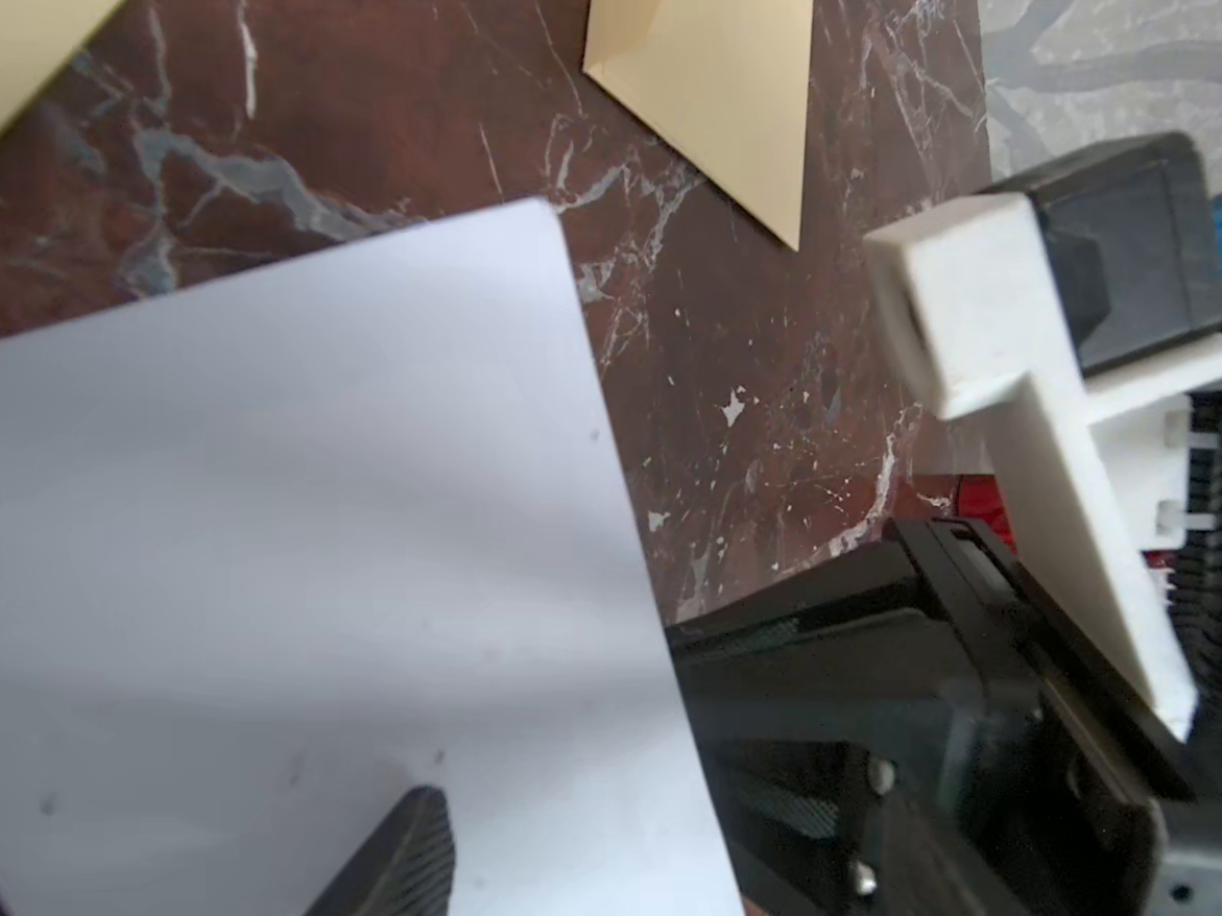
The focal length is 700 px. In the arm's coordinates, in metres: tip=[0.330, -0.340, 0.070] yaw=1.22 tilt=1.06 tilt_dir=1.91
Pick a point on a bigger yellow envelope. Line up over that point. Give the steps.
Bigger yellow envelope: pixel (697, 52)
Going straight down, the gripper lands at: (415, 739)
Gap right in the picture: about 0.083 m
Gap up in the picture: about 0.167 m
Picture right, in the arm's axes = (cos(yaw), sin(yaw)) = (cos(1.22), sin(1.22)) = (0.344, 0.939)
Picture up, in the arm's axes = (-sin(yaw), cos(yaw)) = (-0.939, 0.344)
Move = gap right * picture right + gap up * picture up = 0.083 * (0.344, 0.939) + 0.167 * (-0.939, 0.344) = (-0.128, 0.135) m
Goal = tip + move = (0.330, -0.340) + (-0.128, 0.135) = (0.202, -0.205) m
Distance to move = sqrt((-0.128)^2 + 0.135^2) = 0.186 m
Lined up before the move (within 0.02 m)? 0.186 >= 0.02, so no
